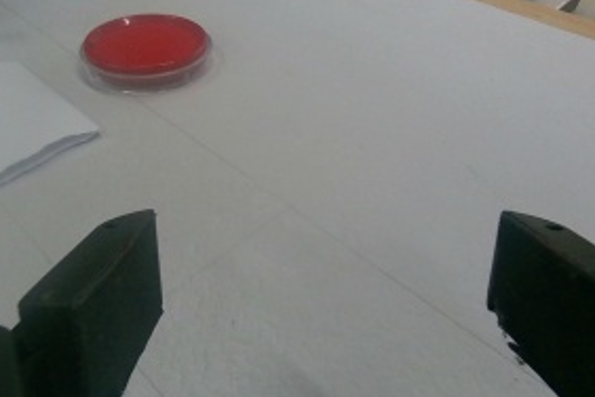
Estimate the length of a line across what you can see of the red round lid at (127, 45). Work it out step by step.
Physical size ≈ 7.5 cm
Endpoints: (83, 45), (207, 45)
Apparent size = 207 − 83 = 124 px
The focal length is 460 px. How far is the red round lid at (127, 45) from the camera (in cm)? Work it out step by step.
Distance from the camera = focal length × physical size ÷ apparent size = 460 × 7.5 ÷ 124 = 27.8 cm
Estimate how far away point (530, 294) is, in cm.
8.5
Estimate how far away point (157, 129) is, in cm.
24.3
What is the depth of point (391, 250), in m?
0.192
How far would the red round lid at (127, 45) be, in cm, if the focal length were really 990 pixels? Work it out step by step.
Distance from the camera = focal length × physical size ÷ apparent size = 990 × 7.5 ÷ 124 = 59.9 cm
